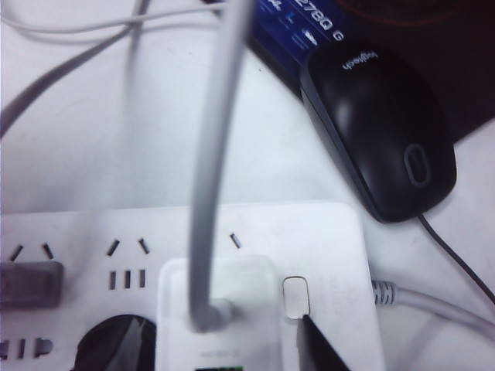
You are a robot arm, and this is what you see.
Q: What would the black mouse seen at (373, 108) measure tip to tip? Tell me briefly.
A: I'd guess 10.4 cm.
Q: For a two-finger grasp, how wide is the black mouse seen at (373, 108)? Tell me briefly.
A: About 6.1 cm across.
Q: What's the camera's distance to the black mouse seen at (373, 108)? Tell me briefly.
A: I'd say 17.8 cm.
